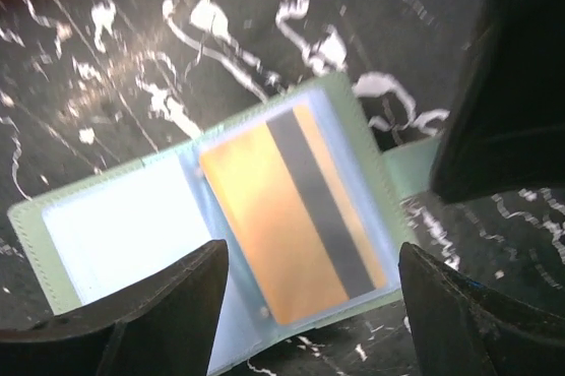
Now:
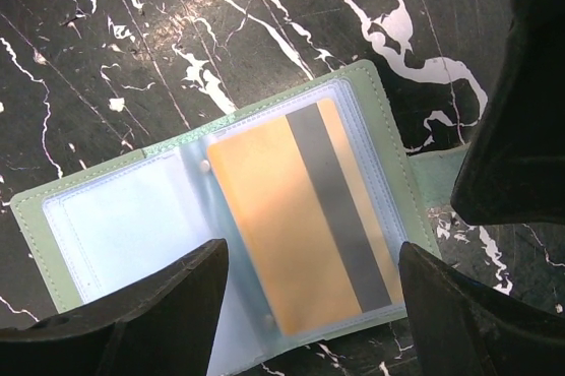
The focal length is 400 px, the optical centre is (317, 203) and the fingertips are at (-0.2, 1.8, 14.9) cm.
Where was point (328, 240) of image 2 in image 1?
[313, 234]
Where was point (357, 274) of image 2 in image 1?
[341, 265]
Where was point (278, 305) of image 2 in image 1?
[273, 297]
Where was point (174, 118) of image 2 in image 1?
[143, 144]
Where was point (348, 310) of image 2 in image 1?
[336, 298]
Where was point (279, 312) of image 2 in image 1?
[274, 304]
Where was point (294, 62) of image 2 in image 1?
[246, 88]
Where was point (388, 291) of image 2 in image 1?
[372, 278]
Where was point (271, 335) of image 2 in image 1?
[268, 326]
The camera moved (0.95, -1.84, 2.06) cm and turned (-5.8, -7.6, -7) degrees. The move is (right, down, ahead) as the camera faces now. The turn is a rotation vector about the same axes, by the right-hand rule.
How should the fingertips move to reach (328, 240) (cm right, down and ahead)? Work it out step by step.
In image 1: (313, 234)
Lens distortion: small
Corrected for the turn = (313, 234) rotated by (5.8, 7.6, 7) degrees = (365, 196)
Parallax in y = 196 - 240 = -44 px
Pixels from centre = 196 - 203 = -7 px
Depth = (focal length * move down - pixels from centre * move ahead) / parallax = (400 * (-1.84) - (-7) * 2.06) / (-44) = (-736 - (-14.42)) / (-44) = -721.58 / (-44) = 16.4 cm
Right of the camera = (x - centre x) * depth / focal length = (328 - 317) * 16.4 / 400 = 0.5 cm
Down from the camera = (y - centre y) * depth / focal length = (240 - 203) * 16.4 / 400 = 1.5 cm
Offset = (right, down, depth) - fingertips = (0.5, 1.5, 16.4) - (-0.2, 1.8, 14.9) = (0.7, -0.3, 1.5) cm
Between the fingers? maybe
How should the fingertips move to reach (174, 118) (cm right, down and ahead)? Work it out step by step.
In image 1: (143, 144)
Lens distortion: small
Corrected for the turn = (143, 144) rotated by (5.8, 7.6, 7) degrees = (210, 88)
Parallax in x = 210 - 174 = 36 px
Pixels from centre = 210 - 317 = -107 px
Depth = (focal length * move right - pixels from centre * move ahead) / parallax = (400 * 0.95 - (-107) * 2.06) / 36 = (380 - (-220.42)) / 36 = 600.42 / 36 = 16.7 cm
Right of the camera = (x - centre x) * depth / focal length = (174 - 317) * 16.7 / 400 = -6.0 cm
Down from the camera = (y - centre y) * depth / focal length = (118 - 203) * 16.7 / 400 = -3.5 cm
Offset = (right, down, depth) - fingertips = (-6.0, -3.5, 16.7) - (-0.2, 1.8, 14.9) = (-5.8, -5.3, 1.8) cm
Between the fingers? no
